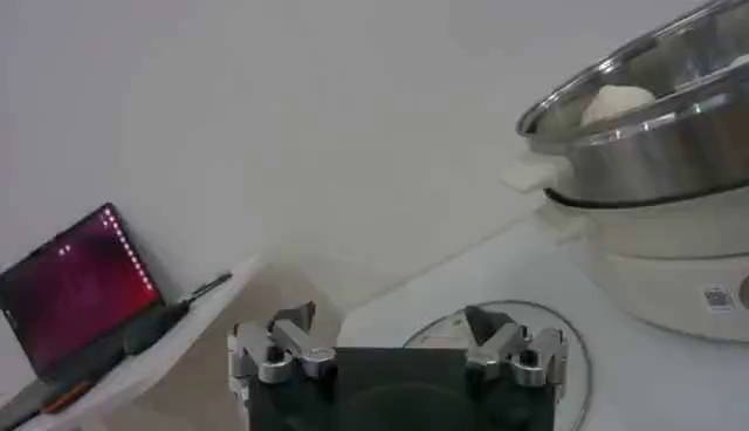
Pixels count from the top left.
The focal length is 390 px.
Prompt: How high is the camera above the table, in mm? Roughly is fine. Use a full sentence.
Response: The camera is 326 mm above the table.

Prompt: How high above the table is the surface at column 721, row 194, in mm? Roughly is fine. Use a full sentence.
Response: The surface at column 721, row 194 is 157 mm above the table.

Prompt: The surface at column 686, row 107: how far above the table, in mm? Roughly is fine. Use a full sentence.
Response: Relative to the table, the height of the surface at column 686, row 107 is 220 mm.

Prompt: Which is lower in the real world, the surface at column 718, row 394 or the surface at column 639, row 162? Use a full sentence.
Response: The one that's lower is the surface at column 718, row 394.

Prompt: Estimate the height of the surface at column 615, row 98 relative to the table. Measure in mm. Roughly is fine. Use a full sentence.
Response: The surface at column 615, row 98 is 188 mm above the table.

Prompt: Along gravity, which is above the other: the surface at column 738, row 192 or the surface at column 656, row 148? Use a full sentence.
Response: Of the surface at column 738, row 192 and the surface at column 656, row 148, the surface at column 656, row 148 is higher.

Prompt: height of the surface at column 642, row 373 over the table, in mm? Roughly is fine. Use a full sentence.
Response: Measured up from the table, the surface at column 642, row 373 is at 0 mm.

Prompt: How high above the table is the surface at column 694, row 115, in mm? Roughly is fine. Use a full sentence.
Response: Measured up from the table, the surface at column 694, row 115 is at 213 mm.

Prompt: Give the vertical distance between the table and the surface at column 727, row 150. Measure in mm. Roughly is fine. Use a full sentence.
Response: Relative to the table, the height of the surface at column 727, row 150 is 185 mm.

